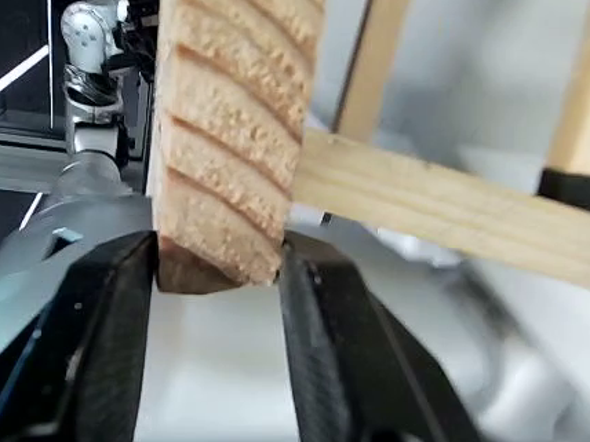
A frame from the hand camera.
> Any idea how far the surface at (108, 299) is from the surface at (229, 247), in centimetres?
About 2.9 centimetres
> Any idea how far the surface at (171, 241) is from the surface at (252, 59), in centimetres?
About 4.0 centimetres
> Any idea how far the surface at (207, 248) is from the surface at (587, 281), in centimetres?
About 13.0 centimetres
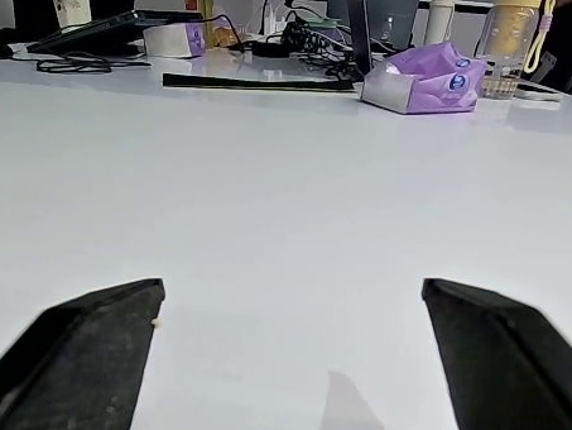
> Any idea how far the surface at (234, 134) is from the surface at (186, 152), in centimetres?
About 6.0 centimetres
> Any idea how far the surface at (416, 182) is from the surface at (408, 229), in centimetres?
About 6.9 centimetres
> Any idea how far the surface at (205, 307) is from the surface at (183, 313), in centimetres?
About 0.7 centimetres
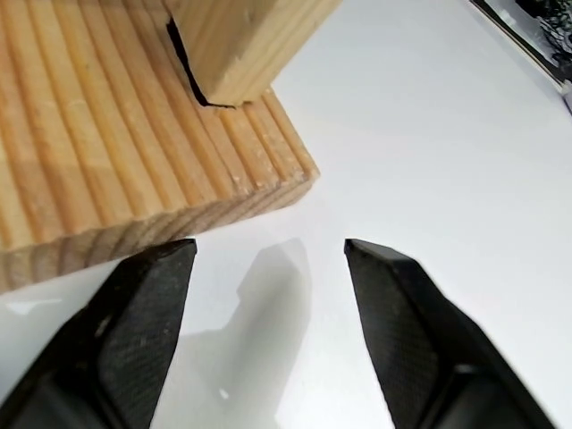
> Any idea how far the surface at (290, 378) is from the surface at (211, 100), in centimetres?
About 10.4 centimetres
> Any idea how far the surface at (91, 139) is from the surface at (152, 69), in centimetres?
About 3.8 centimetres
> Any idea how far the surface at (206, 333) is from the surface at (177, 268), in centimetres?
About 2.6 centimetres
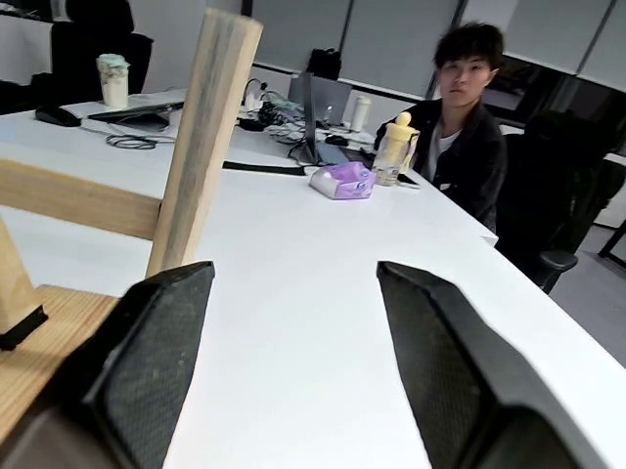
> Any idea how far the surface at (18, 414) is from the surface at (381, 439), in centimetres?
About 22.5 centimetres
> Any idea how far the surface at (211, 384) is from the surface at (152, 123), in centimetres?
About 86.2 centimetres
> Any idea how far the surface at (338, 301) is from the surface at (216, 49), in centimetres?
About 27.7 centimetres
